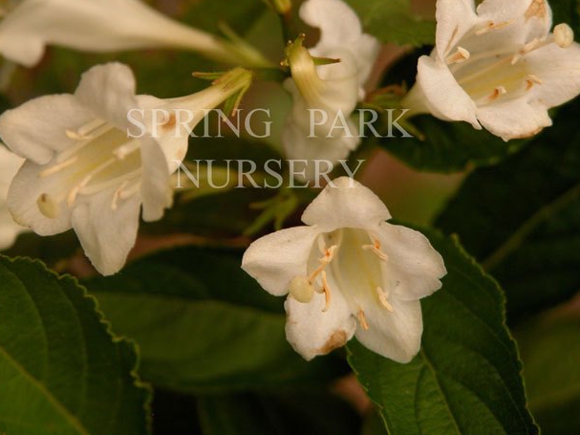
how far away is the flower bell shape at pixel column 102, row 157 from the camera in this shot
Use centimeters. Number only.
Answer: 14.4
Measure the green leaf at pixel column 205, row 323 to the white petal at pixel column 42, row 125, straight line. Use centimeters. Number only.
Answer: 4.4
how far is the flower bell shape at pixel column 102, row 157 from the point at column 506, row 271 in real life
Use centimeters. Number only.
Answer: 6.3
